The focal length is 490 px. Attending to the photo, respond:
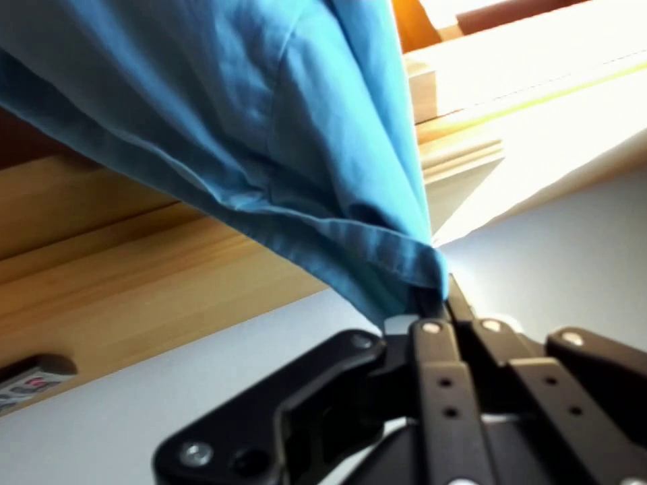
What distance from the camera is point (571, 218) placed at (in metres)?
0.591

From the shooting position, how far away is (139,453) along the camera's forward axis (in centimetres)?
48.5

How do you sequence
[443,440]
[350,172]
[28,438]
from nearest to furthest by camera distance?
[443,440] → [350,172] → [28,438]

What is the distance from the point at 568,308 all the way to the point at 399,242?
0.495 meters

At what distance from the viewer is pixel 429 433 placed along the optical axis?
0.267 feet

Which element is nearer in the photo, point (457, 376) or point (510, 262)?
point (457, 376)

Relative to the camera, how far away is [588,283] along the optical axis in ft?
1.859

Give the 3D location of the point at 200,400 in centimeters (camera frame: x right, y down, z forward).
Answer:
(-12.1, 15.6, 49.4)

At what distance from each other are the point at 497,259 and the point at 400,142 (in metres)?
0.459

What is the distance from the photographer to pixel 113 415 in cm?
49.4

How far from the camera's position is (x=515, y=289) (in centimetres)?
56.5

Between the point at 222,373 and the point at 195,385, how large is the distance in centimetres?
2.8

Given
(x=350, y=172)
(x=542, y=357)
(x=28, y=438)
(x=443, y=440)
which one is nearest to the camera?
(x=443, y=440)

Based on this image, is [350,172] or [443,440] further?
[350,172]

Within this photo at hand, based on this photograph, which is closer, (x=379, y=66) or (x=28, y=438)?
(x=379, y=66)

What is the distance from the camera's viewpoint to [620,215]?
0.592 m

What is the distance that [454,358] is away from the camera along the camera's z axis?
10.8 cm

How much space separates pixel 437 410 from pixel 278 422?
3.0 centimetres

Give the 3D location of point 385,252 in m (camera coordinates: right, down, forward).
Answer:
(0.019, 0.003, 0.146)

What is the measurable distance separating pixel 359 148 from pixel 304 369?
0.068 meters

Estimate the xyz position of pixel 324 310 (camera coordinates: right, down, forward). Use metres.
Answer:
(0.001, 0.072, 0.520)

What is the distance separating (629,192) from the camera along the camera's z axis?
0.601 meters
